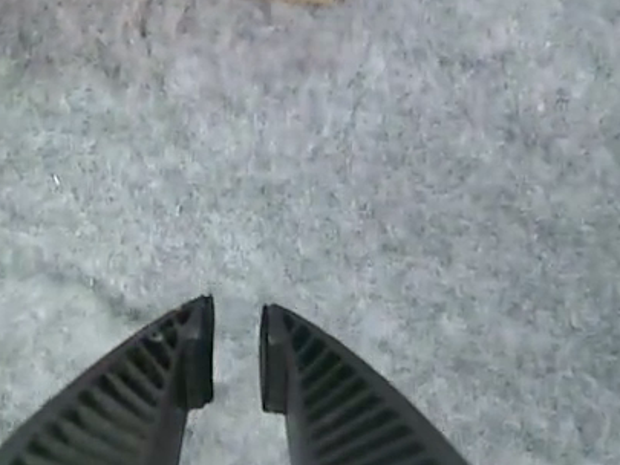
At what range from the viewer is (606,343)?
0.653 feet

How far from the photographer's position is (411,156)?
0.201 metres

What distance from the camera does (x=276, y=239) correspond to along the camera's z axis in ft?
0.666

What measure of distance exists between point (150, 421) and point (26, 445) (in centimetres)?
1.7

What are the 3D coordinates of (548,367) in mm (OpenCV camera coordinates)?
(67, 38, 200)

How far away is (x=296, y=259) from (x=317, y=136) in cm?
3.7

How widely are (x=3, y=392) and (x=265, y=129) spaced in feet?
0.367

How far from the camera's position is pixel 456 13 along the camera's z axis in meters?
0.200

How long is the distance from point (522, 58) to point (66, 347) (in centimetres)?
15.9

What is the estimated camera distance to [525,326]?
200 millimetres

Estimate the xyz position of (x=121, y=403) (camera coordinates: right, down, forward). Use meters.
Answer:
(-0.029, 0.026, 0.105)

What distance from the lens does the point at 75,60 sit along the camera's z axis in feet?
0.674

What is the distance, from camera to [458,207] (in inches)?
7.89

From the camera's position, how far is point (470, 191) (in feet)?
0.657

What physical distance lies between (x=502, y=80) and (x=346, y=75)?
45 millimetres

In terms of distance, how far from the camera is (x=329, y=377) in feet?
0.374

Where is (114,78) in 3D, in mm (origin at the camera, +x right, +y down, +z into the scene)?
(-59, -46, 205)
